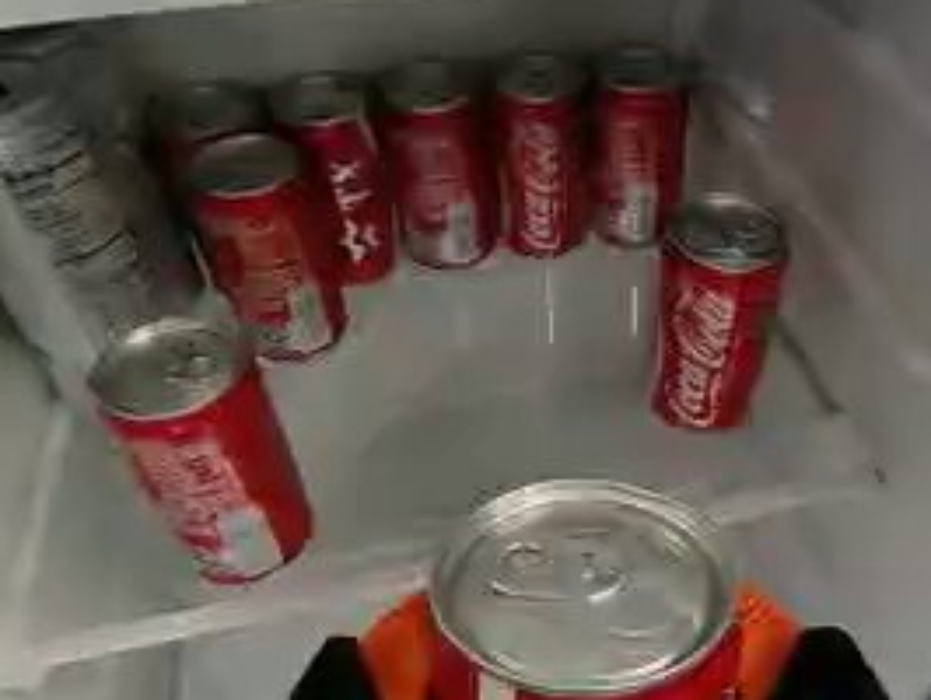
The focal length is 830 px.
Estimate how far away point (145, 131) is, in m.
0.43
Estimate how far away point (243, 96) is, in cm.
44.2
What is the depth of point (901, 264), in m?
0.35
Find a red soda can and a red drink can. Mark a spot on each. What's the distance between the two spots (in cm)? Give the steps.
Red soda can: pixel (260, 215), depth ≈ 39.2 cm
Red drink can: pixel (540, 131), depth ≈ 46.0 cm
Offset in the image plane ≈ 14.4 cm
Depth offset = 46.0 − 39.2 = 6.8 cm
Total distance = √(offset in the image plane² + depth offset²) = √(14.4² + 6.8²) = 15.9 cm
